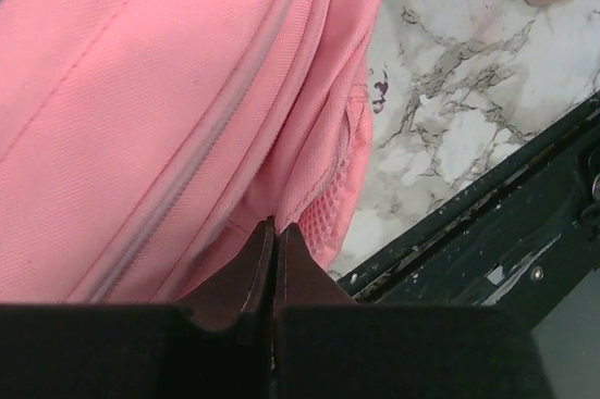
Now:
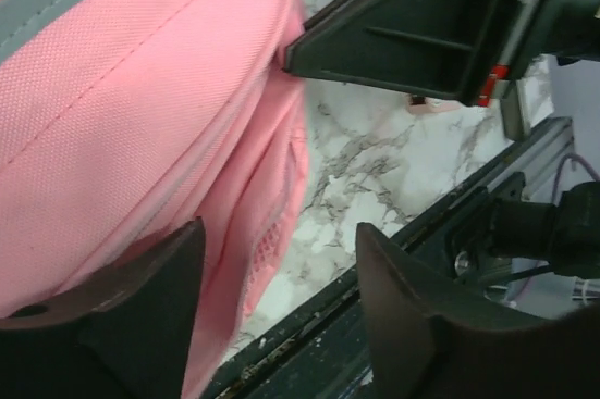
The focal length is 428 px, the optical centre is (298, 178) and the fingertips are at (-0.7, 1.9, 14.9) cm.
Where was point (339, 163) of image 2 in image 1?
[432, 80]
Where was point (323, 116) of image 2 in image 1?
[410, 26]
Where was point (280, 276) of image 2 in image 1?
[366, 212]
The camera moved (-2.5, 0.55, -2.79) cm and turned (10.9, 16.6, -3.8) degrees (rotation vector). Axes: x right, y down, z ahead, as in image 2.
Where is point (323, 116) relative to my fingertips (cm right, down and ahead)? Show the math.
Same point in image 1: (410, 26)
Lens distortion: small
With the camera's turn undone = (410, 26) rotated by (-10.9, -16.6, 3.8) degrees = (288, 120)
Disparity in x = 288 - 323 = -35 px
Pixels from centre = 288 - 298 = -10 px
Depth = (focal length * move right - pixels from centre * move ahead) / disparity = (428 * (-2.5) - (-10) * (-2.79)) / (-35) = (-1070 - 27.9) / (-35) = -1097.9 / (-35) = 31.4 cm
Right of the camera = (x - centre x) * depth / focal length = (323 - 298) * 31.4 / 428 = 1.8 cm
Down from the camera = (y - centre y) * depth / focal length = (116 - 178) * 31.4 / 428 = -4.5 cm
From the fingertips = (right, down, depth) - fingertips = (1.8, -4.5, 31.4) - (-0.7, 1.9, 14.9) = (2.5, -6.4, 16.5) cm
Is that point where the fingertips would close? no
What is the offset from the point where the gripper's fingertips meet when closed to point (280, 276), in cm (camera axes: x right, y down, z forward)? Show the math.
Same point in image 1: (366, 212)
Lens distortion: small
With the camera's turn undone = (366, 212) rotated by (-10.9, -16.6, 3.8) degrees = (236, 297)
Disparity in x = 236 - 280 = -44 px
Pixels from centre = 236 - 298 = -62 px
Depth = (focal length * move right - pixels from centre * move ahead) / disparity = (428 * (-2.5) - (-62) * (-2.79)) / (-44) = (-1070 - 172.98) / (-44) = -1242.98 / (-44) = 28.2 cm
Right of the camera = (x - centre x) * depth / focal length = (280 - 298) * 28.2 / 428 = -1.2 cm
Down from the camera = (y - centre y) * depth / focal length = (276 - 178) * 28.2 / 428 = 6.5 cm
From the fingertips = (right, down, depth) - fingertips = (-1.2, 6.5, 28.2) - (-0.7, 1.9, 14.9) = (-0.5, 4.6, 13.3) cm
Is that point where the fingertips would close? no
